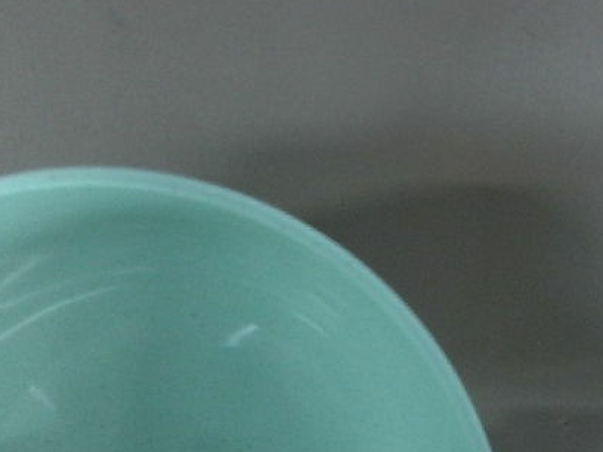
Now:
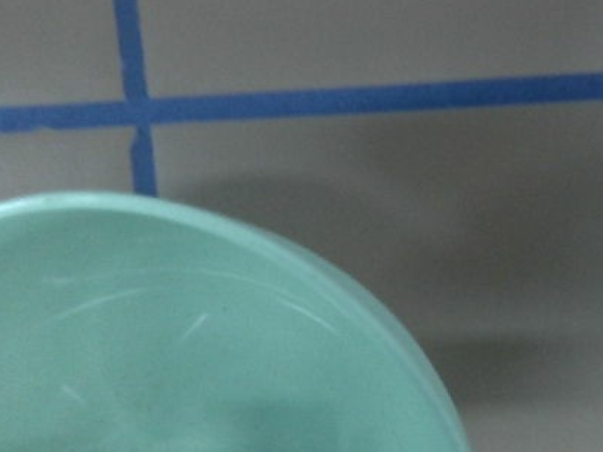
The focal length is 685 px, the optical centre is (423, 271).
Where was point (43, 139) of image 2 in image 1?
out of view
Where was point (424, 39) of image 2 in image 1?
out of view
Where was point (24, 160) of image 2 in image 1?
out of view
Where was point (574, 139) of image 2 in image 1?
out of view
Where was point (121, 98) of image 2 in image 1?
out of view
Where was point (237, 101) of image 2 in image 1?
out of view
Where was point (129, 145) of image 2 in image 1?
out of view
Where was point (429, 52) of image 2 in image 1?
out of view
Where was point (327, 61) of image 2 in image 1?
out of view
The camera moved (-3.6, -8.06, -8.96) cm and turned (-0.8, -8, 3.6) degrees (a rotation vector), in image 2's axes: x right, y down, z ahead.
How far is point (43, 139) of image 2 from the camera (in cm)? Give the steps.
In image 1: out of view, so can't triangulate
Depth by eye ~ 27.2 cm
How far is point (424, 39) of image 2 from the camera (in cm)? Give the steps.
In image 1: out of view, so can't triangulate
Depth by eye ~ 25.6 cm
